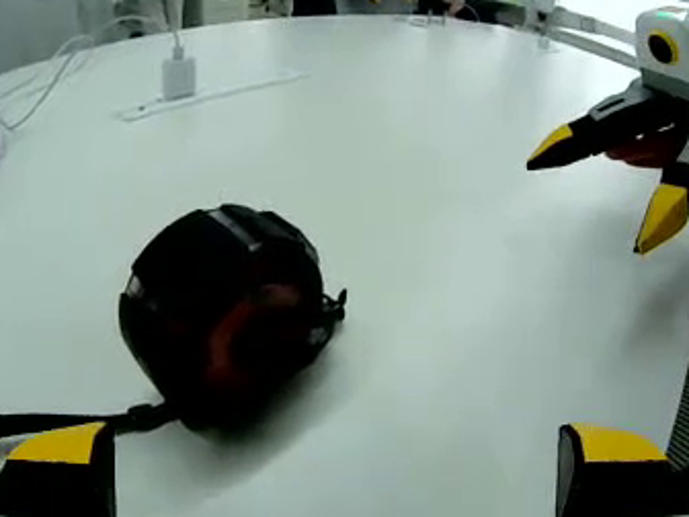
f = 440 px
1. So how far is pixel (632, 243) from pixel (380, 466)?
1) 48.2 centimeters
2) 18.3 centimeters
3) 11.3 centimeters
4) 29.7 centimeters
4) 29.7 centimeters
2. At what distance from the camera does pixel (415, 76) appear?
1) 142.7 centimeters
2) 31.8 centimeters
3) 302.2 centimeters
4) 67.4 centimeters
4) 67.4 centimeters
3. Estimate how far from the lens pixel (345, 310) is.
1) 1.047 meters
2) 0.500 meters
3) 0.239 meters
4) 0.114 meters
3) 0.239 meters
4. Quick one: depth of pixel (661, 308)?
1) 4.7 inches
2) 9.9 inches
2) 9.9 inches
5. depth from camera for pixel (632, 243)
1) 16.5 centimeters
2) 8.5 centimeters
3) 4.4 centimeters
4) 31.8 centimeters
4) 31.8 centimeters
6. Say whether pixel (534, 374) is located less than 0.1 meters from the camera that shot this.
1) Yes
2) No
2) No
